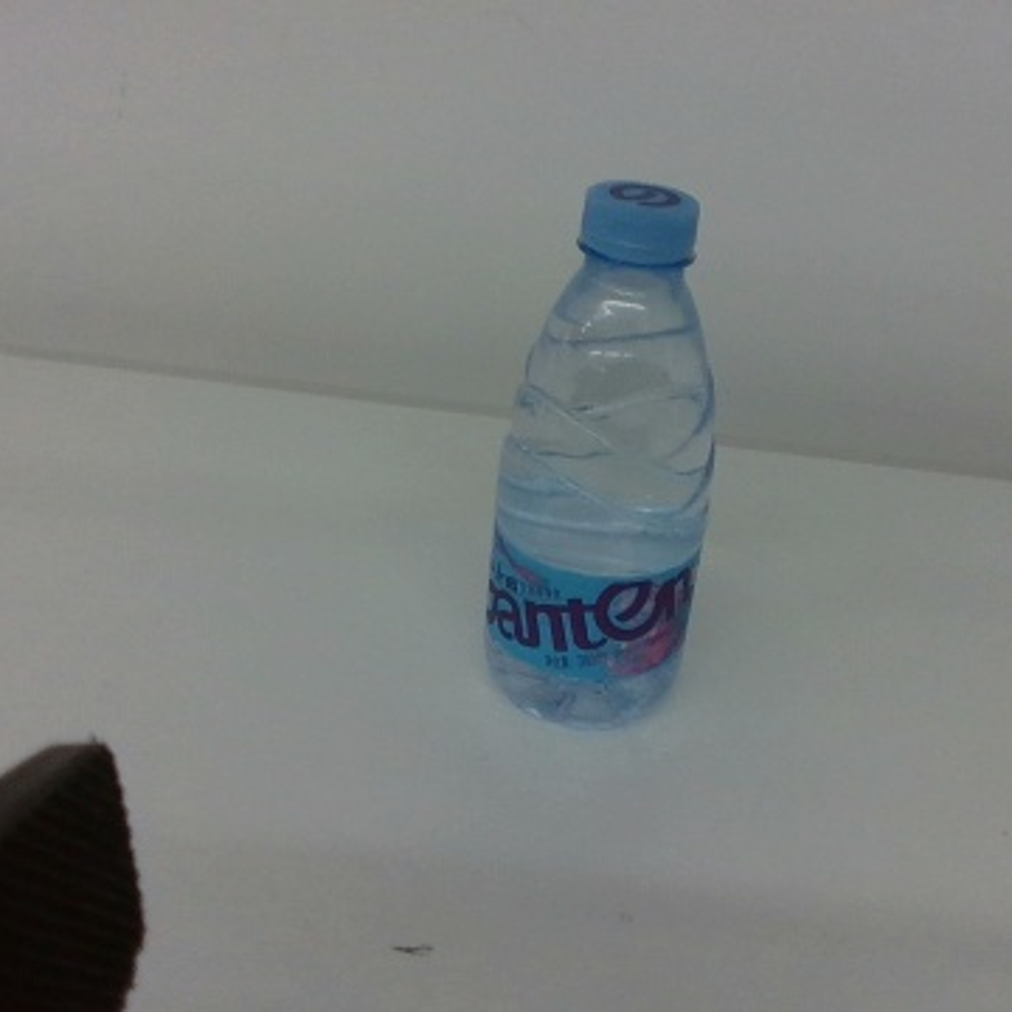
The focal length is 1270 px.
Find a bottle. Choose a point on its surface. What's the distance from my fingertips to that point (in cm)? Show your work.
Where the fingertips would meet: pixel (636, 854), depth ≈ 11.9 cm
Bottle: pixel (608, 459), depth ≈ 34.4 cm
Forward = object depth - fingertip depth = 34.4 - 11.9 = 22.5 cm
Right of the fingertips ≈ 0.6 cm
Down from the fingertips ≈ -4.6 cm
Distance = √(forward² + right² + down²) = √(22.5² + 0.6² + (-4.6)²) = 23.0 cm
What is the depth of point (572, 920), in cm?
33.9
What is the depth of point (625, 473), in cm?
34.5
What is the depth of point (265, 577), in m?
0.46
